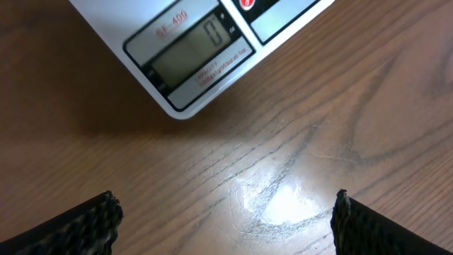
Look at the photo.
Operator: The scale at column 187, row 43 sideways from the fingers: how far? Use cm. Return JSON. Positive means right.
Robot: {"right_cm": -2.5}
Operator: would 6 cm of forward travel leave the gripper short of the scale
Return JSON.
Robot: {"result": true}
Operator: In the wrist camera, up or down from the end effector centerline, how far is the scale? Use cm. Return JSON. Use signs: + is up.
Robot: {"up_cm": 5.6}
